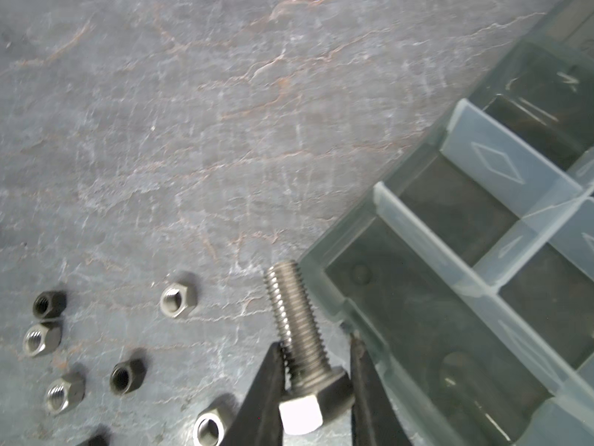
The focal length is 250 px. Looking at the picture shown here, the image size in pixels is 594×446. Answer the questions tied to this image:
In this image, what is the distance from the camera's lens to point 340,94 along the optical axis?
0.707 feet

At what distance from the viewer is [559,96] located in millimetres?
145

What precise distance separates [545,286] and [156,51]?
40.7cm

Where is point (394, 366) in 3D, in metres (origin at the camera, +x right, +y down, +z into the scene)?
(0.064, 0.087, 0.161)

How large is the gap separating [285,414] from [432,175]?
16.9 centimetres

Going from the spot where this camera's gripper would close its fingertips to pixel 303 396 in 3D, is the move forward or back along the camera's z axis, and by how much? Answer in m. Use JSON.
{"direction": "back", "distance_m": 0.022}

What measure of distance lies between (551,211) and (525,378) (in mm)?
94

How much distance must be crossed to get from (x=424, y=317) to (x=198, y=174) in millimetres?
217

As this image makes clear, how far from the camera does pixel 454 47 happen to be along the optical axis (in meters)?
0.20

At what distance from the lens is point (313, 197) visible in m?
0.20

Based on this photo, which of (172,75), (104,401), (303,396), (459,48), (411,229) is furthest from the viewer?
(172,75)

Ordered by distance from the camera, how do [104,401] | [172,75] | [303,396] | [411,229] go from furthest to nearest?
1. [172,75]
2. [104,401]
3. [411,229]
4. [303,396]

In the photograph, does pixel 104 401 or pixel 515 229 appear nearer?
pixel 515 229

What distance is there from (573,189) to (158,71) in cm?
35.9

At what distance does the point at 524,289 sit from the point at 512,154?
0.08 meters

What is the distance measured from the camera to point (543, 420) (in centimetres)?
13.4

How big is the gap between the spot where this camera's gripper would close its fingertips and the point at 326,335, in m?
0.09

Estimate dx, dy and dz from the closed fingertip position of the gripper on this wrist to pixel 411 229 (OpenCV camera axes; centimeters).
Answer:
(5.8, -4.4, 4.2)

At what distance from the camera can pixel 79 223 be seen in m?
0.27

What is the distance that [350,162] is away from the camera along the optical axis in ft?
0.66

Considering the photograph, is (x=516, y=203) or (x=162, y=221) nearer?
(x=516, y=203)

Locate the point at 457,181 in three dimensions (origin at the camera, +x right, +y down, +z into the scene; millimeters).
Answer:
(116, -28, 170)

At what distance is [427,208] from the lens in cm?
17.4

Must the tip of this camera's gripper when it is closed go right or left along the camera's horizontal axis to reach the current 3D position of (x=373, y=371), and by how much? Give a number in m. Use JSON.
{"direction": "right", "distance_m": 0.018}

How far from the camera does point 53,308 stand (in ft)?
0.80

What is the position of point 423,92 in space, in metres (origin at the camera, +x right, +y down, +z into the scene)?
(0.104, -0.100, 0.195)

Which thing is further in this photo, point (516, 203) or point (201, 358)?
point (201, 358)
